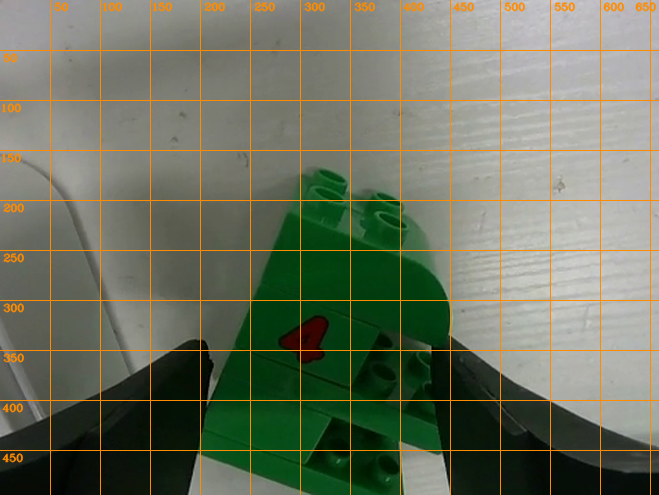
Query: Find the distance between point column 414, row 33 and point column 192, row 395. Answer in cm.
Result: 10.2 centimeters
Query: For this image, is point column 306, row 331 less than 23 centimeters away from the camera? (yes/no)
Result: yes
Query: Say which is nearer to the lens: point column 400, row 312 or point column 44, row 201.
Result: point column 400, row 312
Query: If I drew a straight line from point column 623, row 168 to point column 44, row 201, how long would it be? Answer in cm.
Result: 15.5 centimeters
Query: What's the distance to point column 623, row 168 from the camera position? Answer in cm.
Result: 14.5 centimeters
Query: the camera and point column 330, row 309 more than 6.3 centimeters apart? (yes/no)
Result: yes
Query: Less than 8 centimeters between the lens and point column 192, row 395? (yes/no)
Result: no
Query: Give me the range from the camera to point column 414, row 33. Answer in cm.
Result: 13.5 centimeters
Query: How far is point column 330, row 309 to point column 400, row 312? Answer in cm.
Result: 1.6 centimeters
